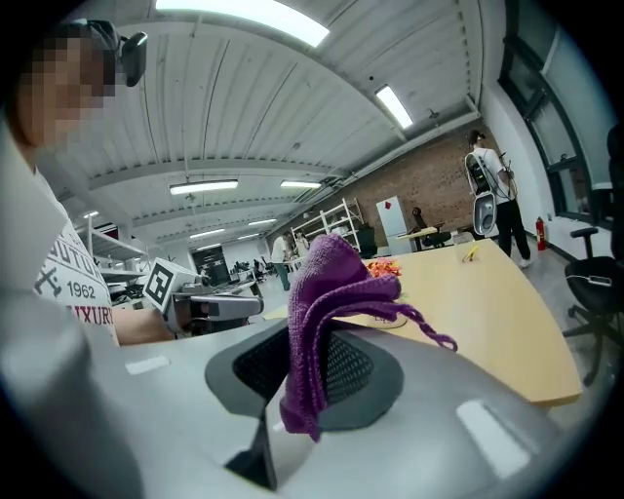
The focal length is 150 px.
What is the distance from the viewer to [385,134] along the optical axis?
2763 mm

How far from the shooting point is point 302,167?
342.1cm

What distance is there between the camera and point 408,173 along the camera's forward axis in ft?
10.546

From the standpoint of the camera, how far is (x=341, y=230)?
4783 mm

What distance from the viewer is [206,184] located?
2.279 metres

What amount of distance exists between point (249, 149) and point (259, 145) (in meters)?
0.215

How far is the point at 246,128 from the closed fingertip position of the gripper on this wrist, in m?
2.728

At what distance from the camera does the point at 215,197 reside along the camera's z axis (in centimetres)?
361.3

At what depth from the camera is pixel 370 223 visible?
14.604 ft

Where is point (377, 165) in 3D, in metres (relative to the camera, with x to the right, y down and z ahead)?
(1.928, -2.252, 3.520)

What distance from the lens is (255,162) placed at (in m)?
2.695

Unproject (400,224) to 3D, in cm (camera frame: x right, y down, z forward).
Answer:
(221.8, -53.8, 317.0)

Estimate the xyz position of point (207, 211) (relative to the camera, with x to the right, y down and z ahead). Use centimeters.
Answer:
(-301.2, -105.4, 386.7)

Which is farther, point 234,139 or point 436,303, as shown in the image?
point 234,139

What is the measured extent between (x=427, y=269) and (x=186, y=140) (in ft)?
10.154

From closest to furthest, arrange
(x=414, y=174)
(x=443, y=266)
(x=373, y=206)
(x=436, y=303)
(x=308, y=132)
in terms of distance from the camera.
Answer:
(x=436, y=303) < (x=443, y=266) < (x=308, y=132) < (x=414, y=174) < (x=373, y=206)

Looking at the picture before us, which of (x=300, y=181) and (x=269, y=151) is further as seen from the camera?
(x=300, y=181)

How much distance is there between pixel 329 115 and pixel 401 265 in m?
2.646

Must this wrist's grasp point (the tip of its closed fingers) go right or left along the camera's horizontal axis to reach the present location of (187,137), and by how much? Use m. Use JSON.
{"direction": "left", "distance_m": 1.746}

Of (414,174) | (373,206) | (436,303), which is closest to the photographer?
(436,303)

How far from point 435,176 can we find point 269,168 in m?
3.906

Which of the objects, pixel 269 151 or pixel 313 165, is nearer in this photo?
pixel 269 151

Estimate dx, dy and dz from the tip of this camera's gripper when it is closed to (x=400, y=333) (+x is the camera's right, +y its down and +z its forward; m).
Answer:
(0.262, 0.186, 0.225)

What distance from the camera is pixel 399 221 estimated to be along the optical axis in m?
3.174

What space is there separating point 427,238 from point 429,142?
2409 millimetres

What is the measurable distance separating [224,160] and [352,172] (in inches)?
143.99

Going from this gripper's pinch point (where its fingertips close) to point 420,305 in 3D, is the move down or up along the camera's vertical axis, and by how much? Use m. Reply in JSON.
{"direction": "down", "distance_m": 0.144}
